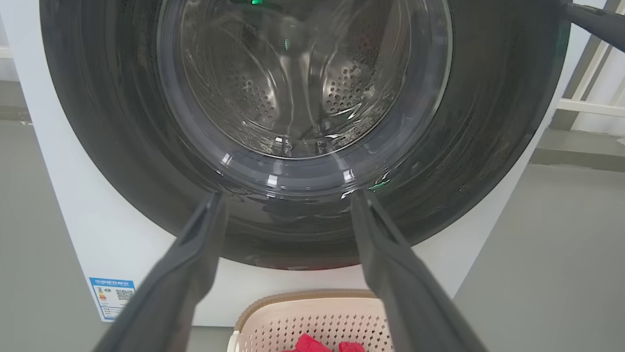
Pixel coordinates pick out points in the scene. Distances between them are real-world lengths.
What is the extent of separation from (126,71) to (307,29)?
183mm

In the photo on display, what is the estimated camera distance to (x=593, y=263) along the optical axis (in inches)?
32.69

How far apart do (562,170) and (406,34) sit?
1.243 m

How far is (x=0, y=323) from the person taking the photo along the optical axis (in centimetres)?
50.7

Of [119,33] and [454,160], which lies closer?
[119,33]

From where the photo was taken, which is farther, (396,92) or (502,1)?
(396,92)

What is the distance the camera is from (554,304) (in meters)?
0.707

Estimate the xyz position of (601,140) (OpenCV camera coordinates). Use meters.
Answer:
(1.230, -0.152, 1.409)

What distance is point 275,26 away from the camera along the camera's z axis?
316mm

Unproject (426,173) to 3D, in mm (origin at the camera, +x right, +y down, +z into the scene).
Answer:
(126, -3, 369)

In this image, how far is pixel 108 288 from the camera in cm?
47.9

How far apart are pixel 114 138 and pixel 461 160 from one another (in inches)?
14.21

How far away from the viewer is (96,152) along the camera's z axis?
1.025ft

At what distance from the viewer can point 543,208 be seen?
1.008m

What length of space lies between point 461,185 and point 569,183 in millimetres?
1067

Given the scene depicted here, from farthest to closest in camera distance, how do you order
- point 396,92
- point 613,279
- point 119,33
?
1. point 613,279
2. point 396,92
3. point 119,33

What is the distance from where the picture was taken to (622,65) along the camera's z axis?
127.3cm

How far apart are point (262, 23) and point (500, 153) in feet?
0.914

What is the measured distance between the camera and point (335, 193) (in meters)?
0.401

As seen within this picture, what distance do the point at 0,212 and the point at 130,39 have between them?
731 millimetres

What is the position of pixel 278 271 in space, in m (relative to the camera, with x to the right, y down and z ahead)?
(-0.049, 0.137, 0.475)

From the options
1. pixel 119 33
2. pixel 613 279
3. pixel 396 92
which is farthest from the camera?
pixel 613 279

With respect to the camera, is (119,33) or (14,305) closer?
(119,33)
